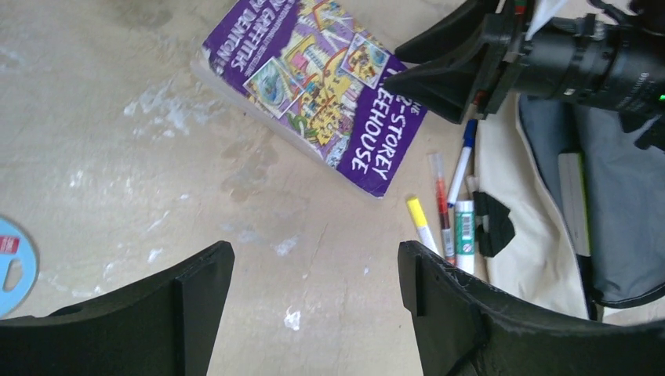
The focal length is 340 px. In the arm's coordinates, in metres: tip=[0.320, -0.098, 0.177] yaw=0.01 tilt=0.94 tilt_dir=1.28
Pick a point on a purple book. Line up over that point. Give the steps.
Purple book: at (296, 56)
Spot straight below the gripper: (259, 228)
Offset right in the picture ≈ 0.024 m
Offset up in the picture ≈ 0.149 m
Picture right, in the arm's axes = (cos(yaw), sin(yaw)) = (cos(0.01), sin(0.01)) = (1.000, 0.010)
Picture up, in the arm's axes = (-sin(yaw), cos(yaw)) = (-0.010, 1.000)
Move = offset right · picture right + offset up · picture up = 0.024 · (1.000, 0.010) + 0.149 · (-0.010, 1.000) = (0.023, 0.149) m
New position = tip + move = (0.320, -0.098) + (0.023, 0.149) = (0.343, 0.051) m
Distance to move = √(0.023² + 0.149²) = 0.151 m
Lined up already (within 0.02 m)? 0.151 ≥ 0.02, so no
